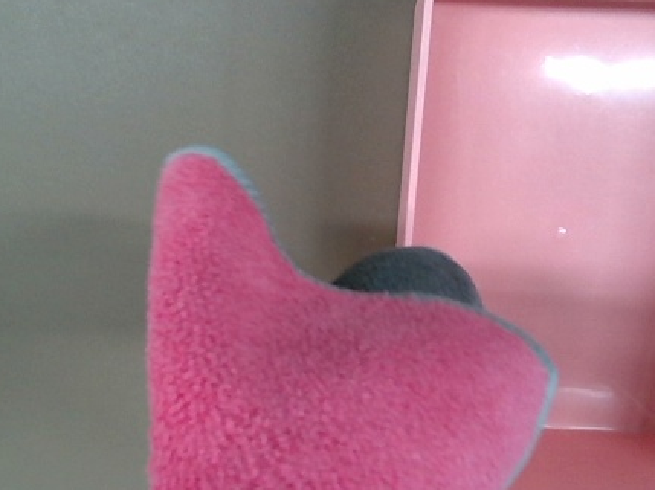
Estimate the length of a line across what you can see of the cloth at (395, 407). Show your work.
Real size ≈ 8.7 cm
Endpoints: (150, 407), (548, 407)
Size in the image = 548 - 150 = 398 px
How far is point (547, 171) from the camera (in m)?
0.397
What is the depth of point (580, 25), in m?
0.371
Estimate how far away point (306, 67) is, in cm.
38.4
